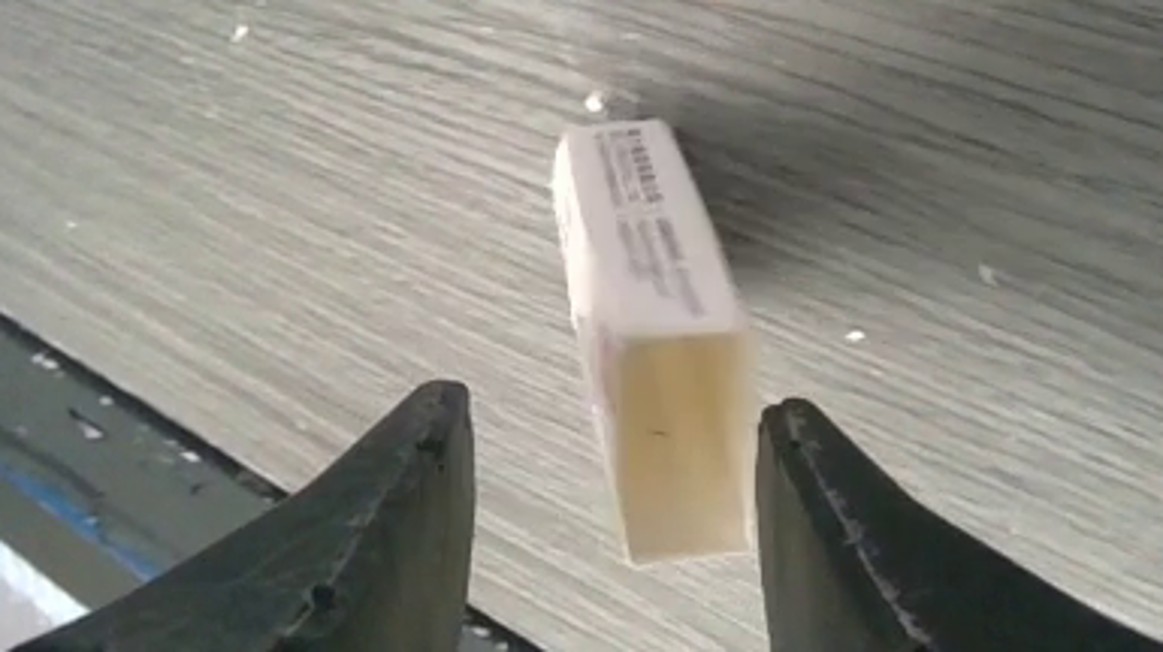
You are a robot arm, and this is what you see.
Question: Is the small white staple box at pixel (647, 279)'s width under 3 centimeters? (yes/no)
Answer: Yes.

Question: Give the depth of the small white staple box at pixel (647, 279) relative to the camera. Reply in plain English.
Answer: The estimated depth of the small white staple box at pixel (647, 279) from the camera is 15.0 centimeters.

